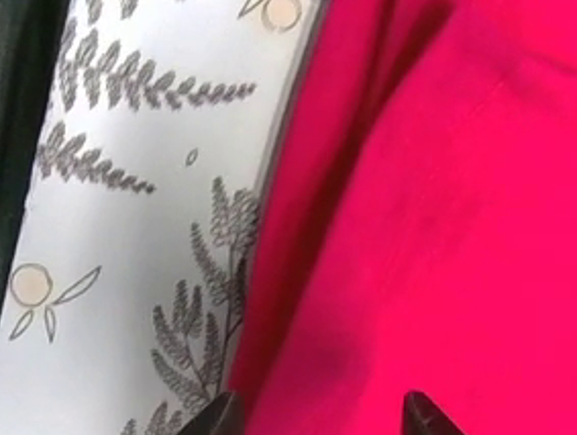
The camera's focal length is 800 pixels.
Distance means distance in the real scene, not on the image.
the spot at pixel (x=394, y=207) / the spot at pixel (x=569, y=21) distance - 0.05 meters
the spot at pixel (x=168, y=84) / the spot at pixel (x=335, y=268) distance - 0.05 meters
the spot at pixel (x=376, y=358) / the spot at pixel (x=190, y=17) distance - 0.08 meters
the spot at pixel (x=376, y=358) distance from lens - 0.17 meters
